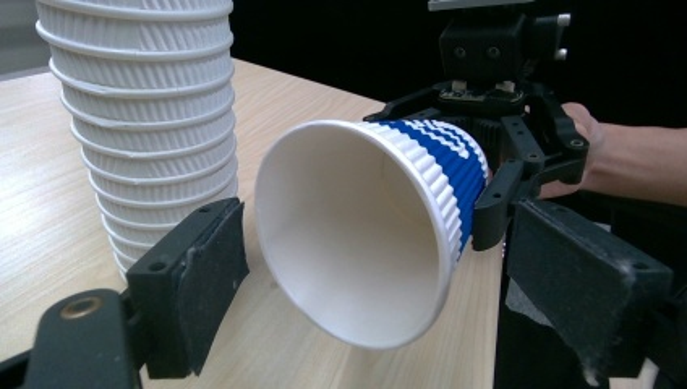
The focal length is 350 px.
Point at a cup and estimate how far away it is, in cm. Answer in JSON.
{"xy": [368, 187], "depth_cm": 16.1}
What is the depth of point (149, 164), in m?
0.17
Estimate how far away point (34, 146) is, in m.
0.33
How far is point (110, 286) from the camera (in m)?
0.22
